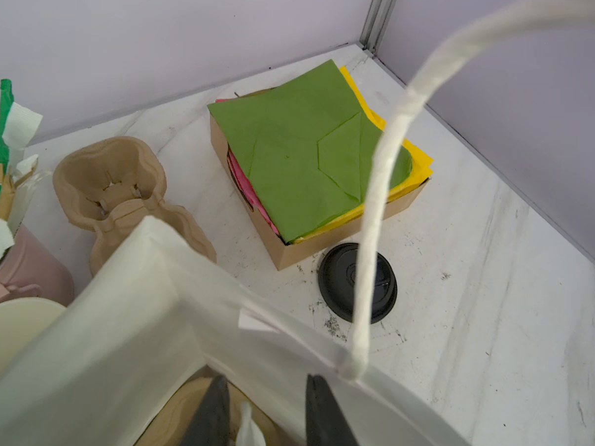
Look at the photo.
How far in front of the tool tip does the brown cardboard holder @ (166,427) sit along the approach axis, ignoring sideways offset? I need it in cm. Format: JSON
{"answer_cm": 9.7}
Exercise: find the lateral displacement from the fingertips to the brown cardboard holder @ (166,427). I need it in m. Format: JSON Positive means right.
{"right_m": -0.079}
